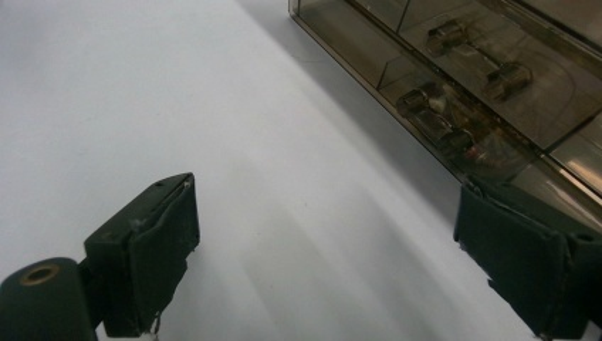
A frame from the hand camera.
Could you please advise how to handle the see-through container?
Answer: Gently, avoiding scratches and hard knocks.
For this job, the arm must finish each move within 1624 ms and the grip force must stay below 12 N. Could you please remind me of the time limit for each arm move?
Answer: Each arm move must finish within 1624 ms.
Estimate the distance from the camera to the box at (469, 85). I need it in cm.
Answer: From the viewpoint of this photo, the box at (469, 85) is 10.8 centimetres away.
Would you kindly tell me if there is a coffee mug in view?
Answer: No, there is no coffee mug in view.
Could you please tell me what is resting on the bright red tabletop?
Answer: The tabletop is actually white; a see-through container rests on it.
